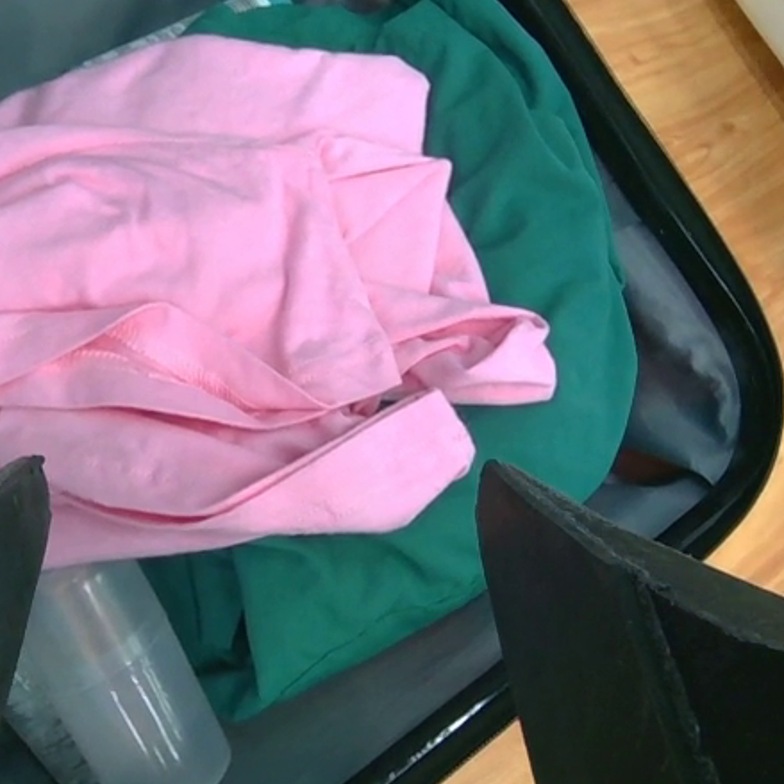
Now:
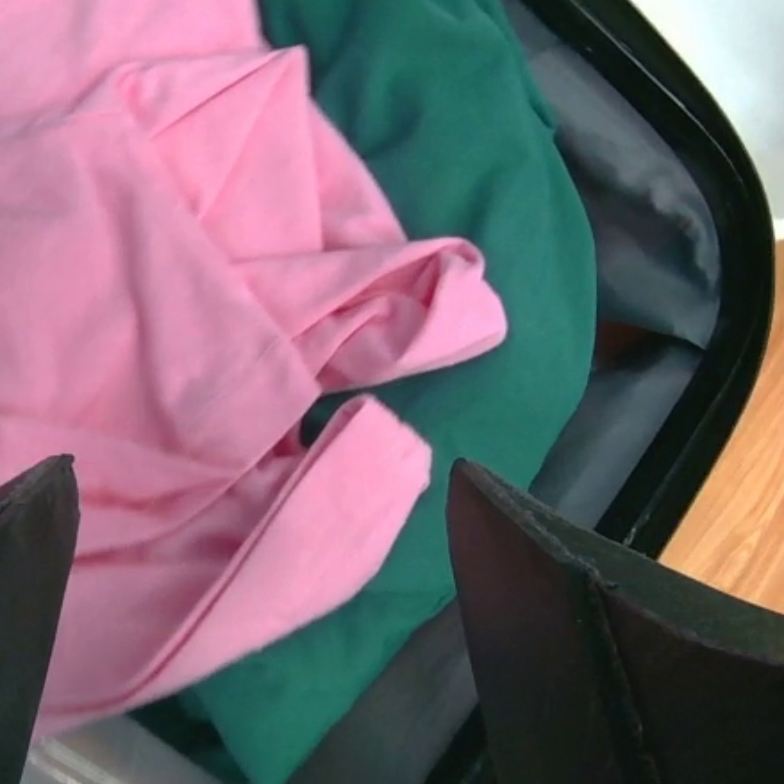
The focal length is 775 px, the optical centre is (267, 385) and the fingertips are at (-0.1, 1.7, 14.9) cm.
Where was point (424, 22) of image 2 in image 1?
[543, 165]
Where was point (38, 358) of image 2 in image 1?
[209, 283]
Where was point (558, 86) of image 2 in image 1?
[632, 257]
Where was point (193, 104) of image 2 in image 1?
[363, 170]
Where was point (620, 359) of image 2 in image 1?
[640, 482]
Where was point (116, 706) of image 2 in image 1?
[191, 524]
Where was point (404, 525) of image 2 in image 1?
[441, 494]
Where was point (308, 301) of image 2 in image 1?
[409, 320]
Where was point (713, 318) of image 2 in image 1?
[725, 464]
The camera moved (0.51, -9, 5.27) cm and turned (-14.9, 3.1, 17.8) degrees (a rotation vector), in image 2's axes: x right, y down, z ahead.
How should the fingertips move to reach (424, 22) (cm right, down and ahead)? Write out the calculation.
Match in image 1: (543, 165)
Lens distortion: small
With the camera's turn undone = (543, 165) rotated by (14.9, -3.1, -17.8) degrees = (408, -148)
Parallax in y = -148 - 22 = -170 px
Pixels from centre = -148 - 385 = -533 px
Depth = (focal length · move down - pixels from centre · move ahead) / parallax = (775 · (-9) - (-533) · 5.27) / (-170) = (-6975 - (-2808.91)) / (-170) = -4166.09 / (-170) = 24.5 cm
Right of the camera = (x - centre x) · depth / focal length = (424 - 267) · 24.5 / 775 = 5.0 cm
Down from the camera = (y - centre y) · depth / focal length = (22 - 385) · 24.5 / 775 = -11.5 cm
From the fingertips = (right, down, depth) - fingertips = (5.0, -11.5, 24.5) - (-0.1, 1.7, 14.9) = (5.1, -13.2, 9.6) cm
Between the fingers? no
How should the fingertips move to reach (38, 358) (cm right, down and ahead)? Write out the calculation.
Match in image 1: (209, 283)
Lens distortion: small
With the camera's turn undone = (209, 283) rotated by (14.9, -3.1, -17.8) degrees = (98, 100)
Parallax in y = 100 - 358 = -258 px
Pixels from centre = 100 - 385 = -285 px
Depth = (focal length · move down - pixels from centre · move ahead) / parallax = (775 · (-9) - (-285) · 5.27) / (-258) = (-6975 - (-1501.95)) / (-258) = -5473.05 / (-258) = 21.2 cm
Right of the camera = (x - centre x) · depth / focal length = (38 - 267) · 21.2 / 775 = -6.3 cm
Down from the camera = (y - centre y) · depth / focal length = (358 - 385) · 21.2 / 775 = -0.7 cm
From the fingertips = (right, down, depth) - fingertips = (-6.3, -0.7, 21.2) - (-0.1, 1.7, 14.9) = (-6.2, -2.4, 6.3) cm
Between the fingers? no
